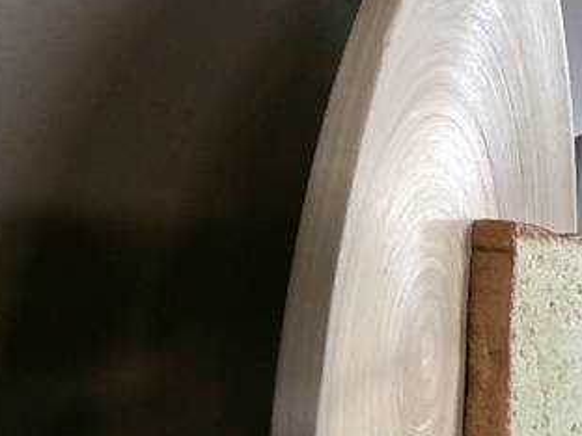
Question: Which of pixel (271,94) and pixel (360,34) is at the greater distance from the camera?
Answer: It's pixel (271,94).

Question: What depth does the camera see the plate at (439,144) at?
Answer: Maybe 9.1 inches.

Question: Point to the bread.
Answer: (551,367)

